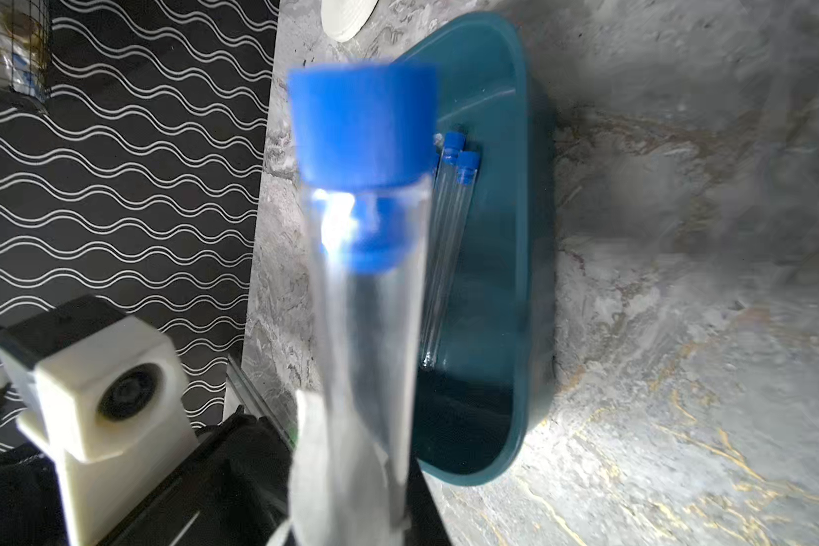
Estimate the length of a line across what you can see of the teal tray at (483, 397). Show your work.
Physical size ≈ 22.6 cm
Opposite edges: (473, 13), (490, 480)
Apparent size = √((490 − 473)² + (480 − 13)²) = 467 px
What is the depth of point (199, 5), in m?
0.56
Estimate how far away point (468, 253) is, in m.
0.25
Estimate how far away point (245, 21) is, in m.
0.60
